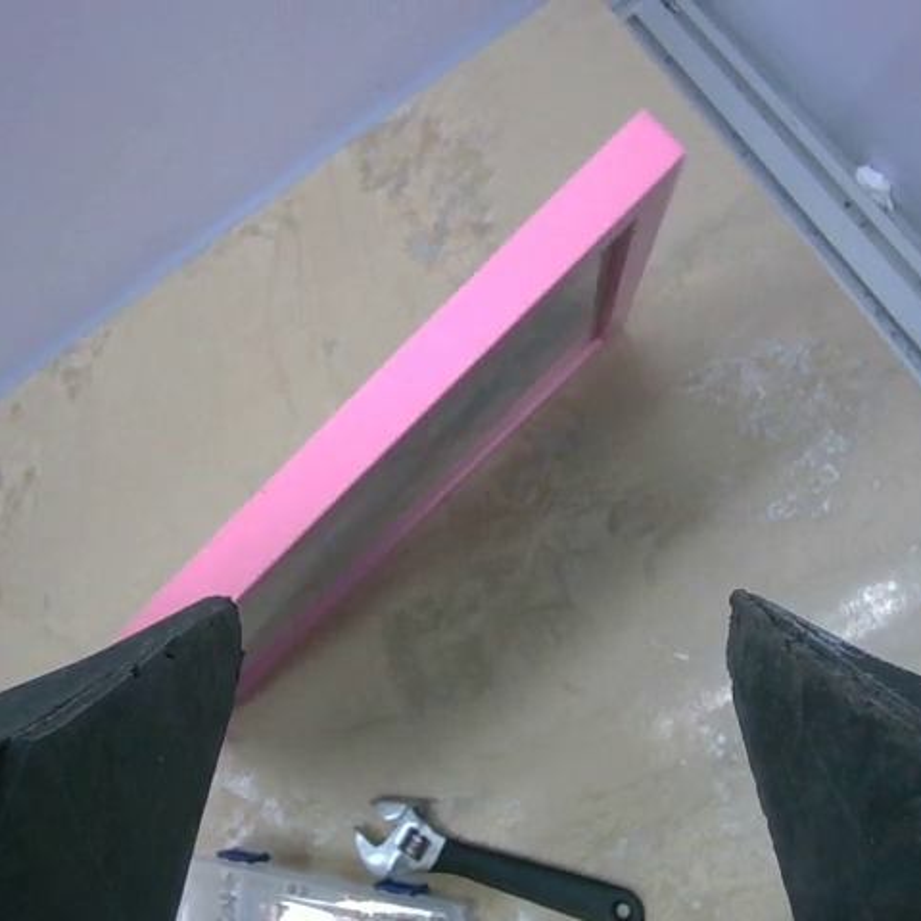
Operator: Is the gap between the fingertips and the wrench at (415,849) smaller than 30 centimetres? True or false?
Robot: false
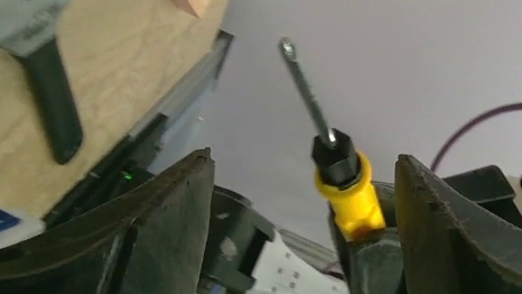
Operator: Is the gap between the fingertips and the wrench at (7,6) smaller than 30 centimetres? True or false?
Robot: true
